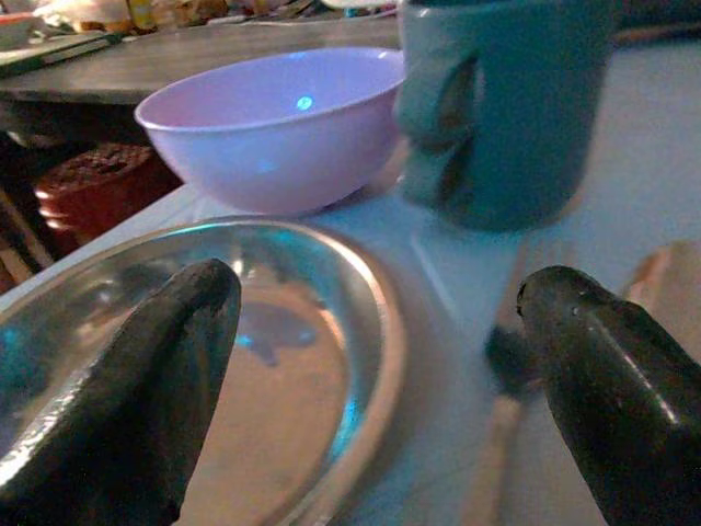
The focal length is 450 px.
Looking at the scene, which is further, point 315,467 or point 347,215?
point 347,215

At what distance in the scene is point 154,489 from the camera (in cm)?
6.3

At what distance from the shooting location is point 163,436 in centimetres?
6.3

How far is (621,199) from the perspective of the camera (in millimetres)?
201

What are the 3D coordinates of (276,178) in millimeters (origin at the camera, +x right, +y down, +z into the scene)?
(-30, -32, 182)

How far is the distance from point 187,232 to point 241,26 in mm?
829

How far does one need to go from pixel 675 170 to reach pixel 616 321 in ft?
0.630

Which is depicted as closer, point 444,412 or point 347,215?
point 444,412

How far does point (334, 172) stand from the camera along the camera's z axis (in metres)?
0.188

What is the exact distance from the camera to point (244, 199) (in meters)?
0.195

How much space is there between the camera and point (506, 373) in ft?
0.436

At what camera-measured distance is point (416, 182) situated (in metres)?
0.165

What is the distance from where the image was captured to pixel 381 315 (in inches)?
5.47

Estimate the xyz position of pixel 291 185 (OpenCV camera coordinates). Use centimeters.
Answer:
(-2.4, -3.0, 18.6)

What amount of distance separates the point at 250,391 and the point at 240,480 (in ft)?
0.097
